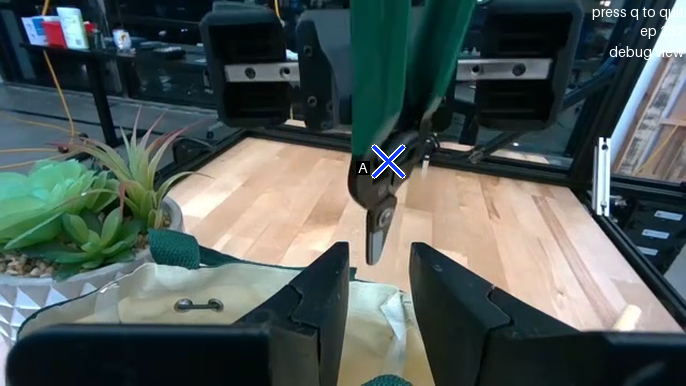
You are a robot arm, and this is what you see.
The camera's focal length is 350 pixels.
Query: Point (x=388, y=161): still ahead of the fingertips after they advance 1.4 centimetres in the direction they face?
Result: Yep
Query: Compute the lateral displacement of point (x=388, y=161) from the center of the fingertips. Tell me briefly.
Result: The off-center distance of point (x=388, y=161) from the gripper centerline is 0.6 centimetres to the right.
